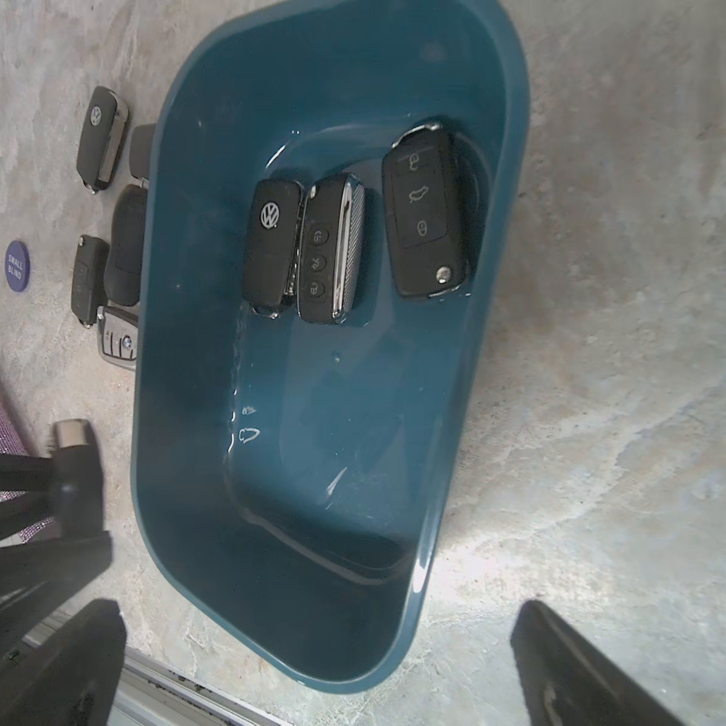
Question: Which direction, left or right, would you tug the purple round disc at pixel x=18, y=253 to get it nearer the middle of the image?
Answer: right

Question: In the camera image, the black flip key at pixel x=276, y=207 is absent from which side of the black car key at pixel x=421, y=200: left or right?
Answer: right

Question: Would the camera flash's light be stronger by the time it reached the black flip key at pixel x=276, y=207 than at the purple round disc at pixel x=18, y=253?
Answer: yes

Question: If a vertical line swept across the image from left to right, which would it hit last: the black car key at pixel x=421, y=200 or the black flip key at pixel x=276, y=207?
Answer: the black car key

